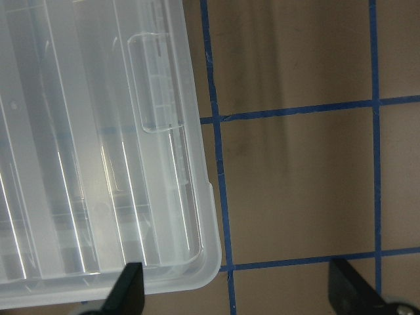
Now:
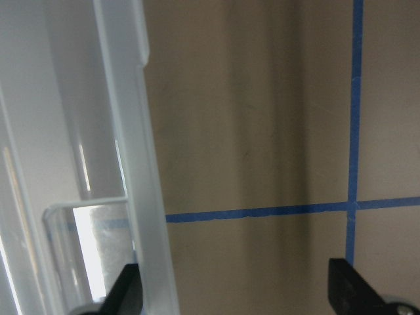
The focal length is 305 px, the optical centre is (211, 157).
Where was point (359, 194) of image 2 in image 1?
[381, 93]
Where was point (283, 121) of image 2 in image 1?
[321, 39]
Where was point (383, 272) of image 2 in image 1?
[404, 157]
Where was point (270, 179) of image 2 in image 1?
[313, 83]
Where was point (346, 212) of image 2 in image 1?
[371, 107]
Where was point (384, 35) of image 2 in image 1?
out of view
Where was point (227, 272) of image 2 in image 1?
[283, 158]
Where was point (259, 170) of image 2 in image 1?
[305, 77]
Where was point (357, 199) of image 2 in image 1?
[380, 97]
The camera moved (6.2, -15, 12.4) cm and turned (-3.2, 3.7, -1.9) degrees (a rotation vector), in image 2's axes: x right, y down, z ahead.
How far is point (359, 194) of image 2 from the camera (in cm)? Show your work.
In image 1: (381, 93)
Lens distortion: small
Corrected for the turn = (381, 93) rotated by (3.2, -3.7, 1.9) degrees = (360, 83)
Disparity in y = 83 - 194 = -111 px
Pixels from centre = 83 - 157 = -74 px
Depth = (focal length * move down - pixels from centre * move ahead) / disparity = (305 * (-15) - (-74) * 12.4) / (-111) = (-4575 - (-917.6)) / (-111) = -3657.4 / (-111) = 32.9 cm
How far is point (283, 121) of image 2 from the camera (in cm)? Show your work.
In image 1: (321, 39)
Lens distortion: small
Corrected for the turn = (321, 39) rotated by (3.2, -3.7, 1.9) degrees = (306, 25)
Disparity in y = 25 - 121 = -96 px
Pixels from centre = 25 - 157 = -132 px
Depth = (focal length * move down - pixels from centre * move ahead) / disparity = (305 * (-15) - (-132) * 12.4) / (-96) = (-4575 - (-1636.8)) / (-96) = -2938.2 / (-96) = 30.6 cm
